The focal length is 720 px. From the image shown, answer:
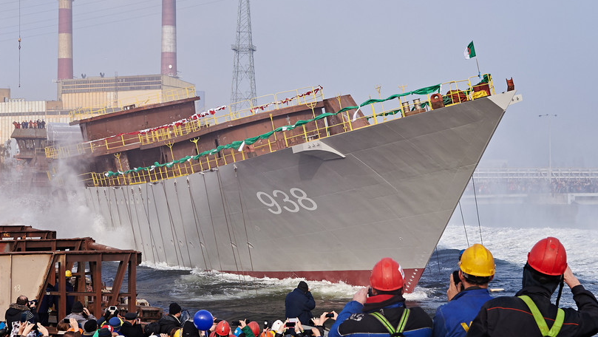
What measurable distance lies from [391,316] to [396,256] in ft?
53.7

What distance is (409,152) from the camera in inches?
767

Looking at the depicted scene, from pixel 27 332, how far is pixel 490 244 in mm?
40984

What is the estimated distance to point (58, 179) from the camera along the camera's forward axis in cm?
3808

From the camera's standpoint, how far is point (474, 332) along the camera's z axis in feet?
13.4

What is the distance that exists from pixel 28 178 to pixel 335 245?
32388 mm

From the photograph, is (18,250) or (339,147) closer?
(18,250)

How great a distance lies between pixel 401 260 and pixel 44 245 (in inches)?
403

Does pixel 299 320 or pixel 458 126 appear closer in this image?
pixel 299 320

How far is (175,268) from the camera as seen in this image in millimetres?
28669

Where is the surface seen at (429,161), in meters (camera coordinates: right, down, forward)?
(3.50, -0.19, 19.48)

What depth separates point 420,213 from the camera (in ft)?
66.1

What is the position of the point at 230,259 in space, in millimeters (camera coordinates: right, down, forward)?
(-2362, 3134, 24785)

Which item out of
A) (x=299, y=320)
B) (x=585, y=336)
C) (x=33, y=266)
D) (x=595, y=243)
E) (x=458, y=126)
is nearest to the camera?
(x=585, y=336)

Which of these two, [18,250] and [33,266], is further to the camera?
[18,250]

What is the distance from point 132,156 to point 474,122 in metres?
17.2

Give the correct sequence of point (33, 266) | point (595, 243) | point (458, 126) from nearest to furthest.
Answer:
point (33, 266) < point (458, 126) < point (595, 243)

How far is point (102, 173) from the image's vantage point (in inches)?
1309

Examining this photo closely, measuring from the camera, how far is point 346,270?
2180 cm

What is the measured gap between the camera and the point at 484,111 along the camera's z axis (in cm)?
1831

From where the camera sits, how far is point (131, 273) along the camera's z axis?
1445 cm

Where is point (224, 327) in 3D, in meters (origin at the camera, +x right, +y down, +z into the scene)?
(-0.85, 1.80, 8.18)

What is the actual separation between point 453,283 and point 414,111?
14.7 meters
